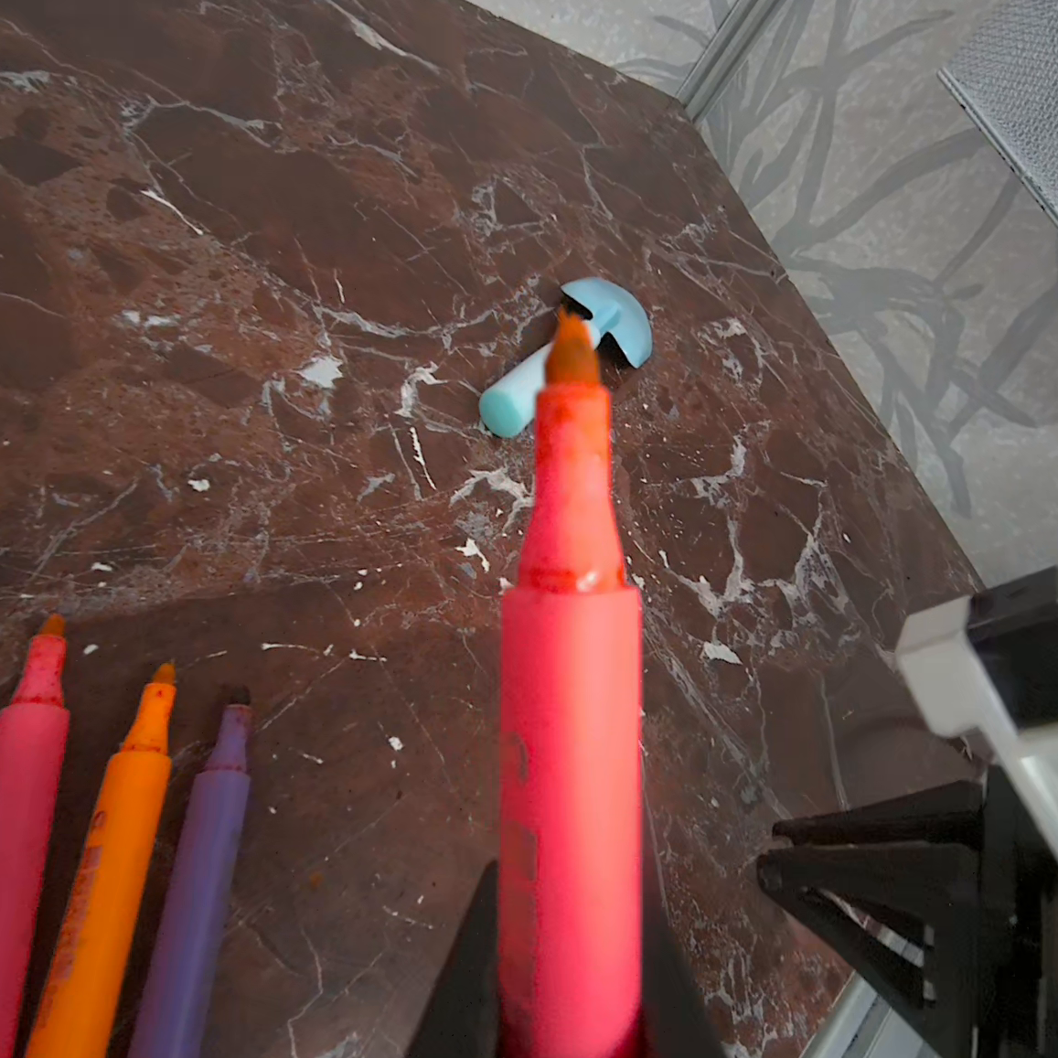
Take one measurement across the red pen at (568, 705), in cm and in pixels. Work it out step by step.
True span ≈ 1.4 cm
Edge pixels: (501, 705), (640, 705)
Apparent span = 640 - 501 = 139 px
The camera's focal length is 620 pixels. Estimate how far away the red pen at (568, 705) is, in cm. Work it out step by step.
Depth = focal length × true span / apparent span = 620 × 1.4 / 139 = 6.2 cm
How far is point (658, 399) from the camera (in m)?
0.42
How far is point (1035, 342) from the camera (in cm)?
59.6
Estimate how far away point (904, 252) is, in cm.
66.0
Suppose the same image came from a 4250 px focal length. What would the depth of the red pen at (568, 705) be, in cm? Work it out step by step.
Depth = focal length × true span / apparent span = 4250 × 1.4 / 139 = 42.8 cm
